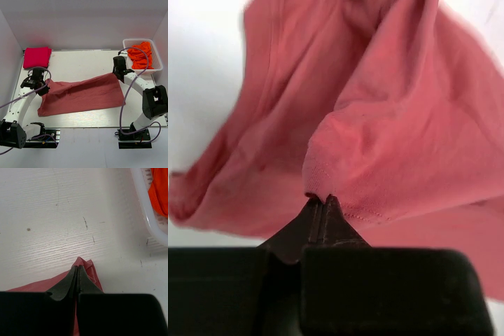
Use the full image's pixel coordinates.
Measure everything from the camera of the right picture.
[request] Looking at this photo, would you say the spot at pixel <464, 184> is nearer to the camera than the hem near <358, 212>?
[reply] no
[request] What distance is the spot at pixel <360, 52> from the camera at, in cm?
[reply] 23.1 centimeters
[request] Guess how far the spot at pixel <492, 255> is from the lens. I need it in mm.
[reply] 354 millimeters
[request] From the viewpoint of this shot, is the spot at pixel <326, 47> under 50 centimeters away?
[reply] yes
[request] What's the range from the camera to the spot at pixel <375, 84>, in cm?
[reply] 22.2 centimeters
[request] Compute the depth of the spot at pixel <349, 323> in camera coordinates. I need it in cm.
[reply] 2.9 centimeters
